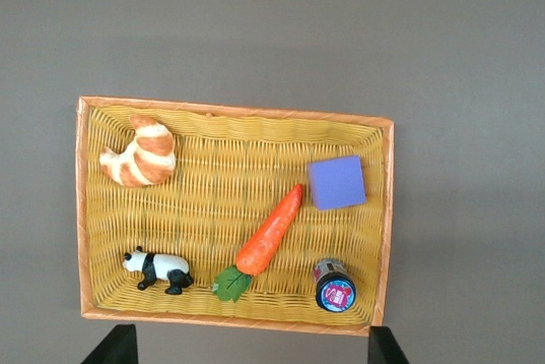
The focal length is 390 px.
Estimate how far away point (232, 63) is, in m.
0.540
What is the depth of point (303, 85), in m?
0.545
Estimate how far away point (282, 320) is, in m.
0.527
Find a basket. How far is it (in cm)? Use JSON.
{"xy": [241, 156], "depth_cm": 54.9}
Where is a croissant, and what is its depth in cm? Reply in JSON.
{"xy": [146, 163], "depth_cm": 50.0}
